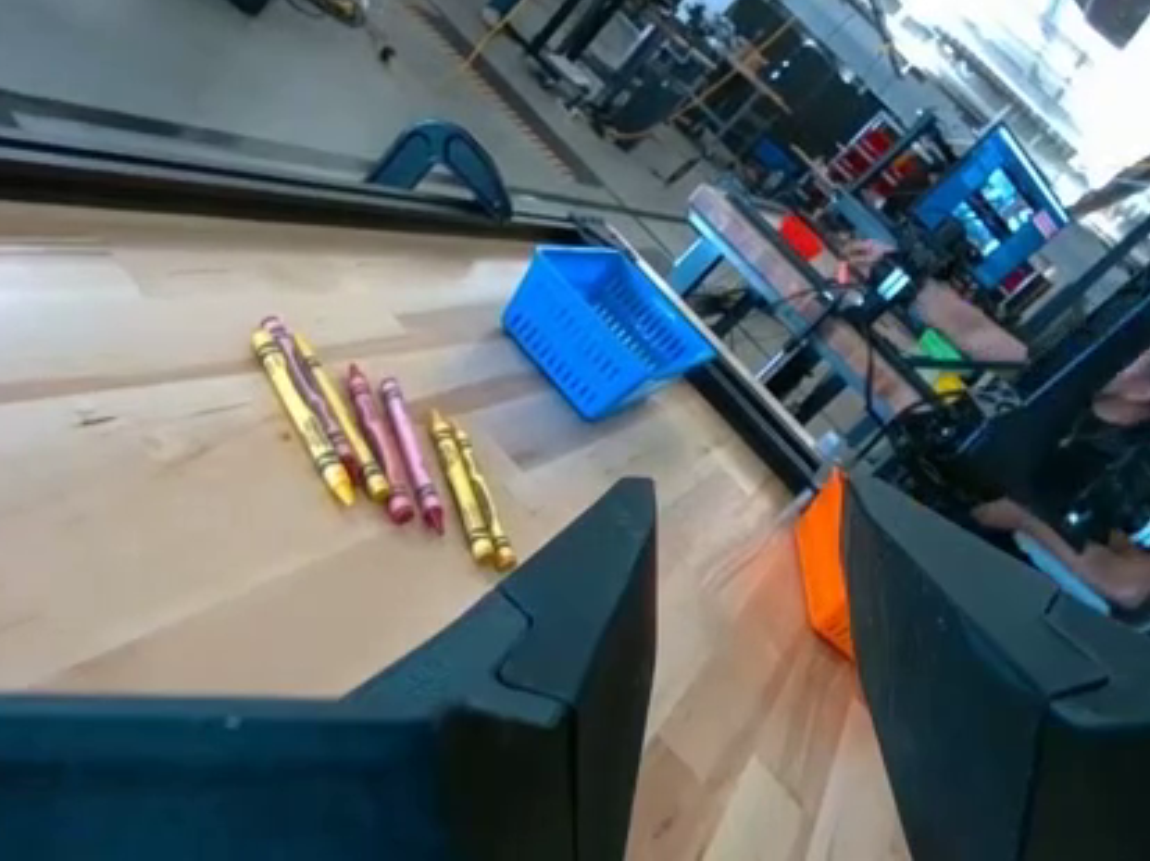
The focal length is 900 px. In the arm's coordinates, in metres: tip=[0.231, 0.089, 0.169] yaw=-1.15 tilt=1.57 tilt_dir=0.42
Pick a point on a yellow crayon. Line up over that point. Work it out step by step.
Yellow crayon: pixel (268, 348)
Going straight down, the gripper lands: below the picture
Offset right in the picture ~ -0.094 m
Offset up in the picture ~ 0.261 m
Picture right, in the arm's axes = (cos(yaw), sin(yaw)) = (cos(-1.15), sin(-1.15)) = (0.408, -0.913)
Picture up, in the arm's axes = (-sin(yaw), cos(yaw)) = (0.913, 0.408)
Move = offset right * picture right + offset up * picture up = -0.094 * (0.408, -0.913) + 0.261 * (0.913, 0.408) = (0.200, 0.192) m
Target = tip + move = (0.231, 0.089) + (0.200, 0.192) = (0.431, 0.281) m
Distance to move = sqrt(0.200**2 + 0.192**2) = 0.277 m
Lined up to begin with (within 0.02 m)? 0.277 >= 0.02, so no
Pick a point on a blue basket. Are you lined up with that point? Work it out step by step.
Blue basket: pixel (595, 323)
Going straight down, the gripper lands: below the picture
Offset right in the picture ~ 0.024 m
Offset up in the picture ~ 0.426 m
Picture right, in the arm's axes = (cos(yaw), sin(yaw)) = (cos(-1.15), sin(-1.15)) = (0.408, -0.913)
Picture up, in the arm's axes = (-sin(yaw), cos(yaw)) = (0.913, 0.408)
Move = offset right * picture right + offset up * picture up = 0.024 * (0.408, -0.913) + 0.426 * (0.913, 0.408) = (0.399, 0.152) m
Target = tip + move = (0.231, 0.089) + (0.399, 0.152) = (0.630, 0.241) m
Distance to move = sqrt(0.399**2 + 0.152**2) = 0.427 m
Lined up (within 0.02 m)? 0.427 >= 0.02, so no
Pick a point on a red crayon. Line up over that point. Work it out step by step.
Red crayon: pixel (368, 418)
Going straight down, the gripper lands: below the picture
Offset right in the picture ~ -0.045 m
Offset up in the picture ~ 0.265 m
Picture right, in the arm's axes = (cos(yaw), sin(yaw)) = (cos(-1.15), sin(-1.15)) = (0.408, -0.913)
Picture up, in the arm's axes = (-sin(yaw), cos(yaw)) = (0.913, 0.408)
Move = offset right * picture right + offset up * picture up = -0.045 * (0.408, -0.913) + 0.265 * (0.913, 0.408) = (0.224, 0.149) m
Target = tip + move = (0.231, 0.089) + (0.224, 0.149) = (0.455, 0.238) m
Distance to move = sqrt(0.224**2 + 0.149**2) = 0.269 m
Lined up to begin with (within 0.02 m)? 0.269 >= 0.02, so no
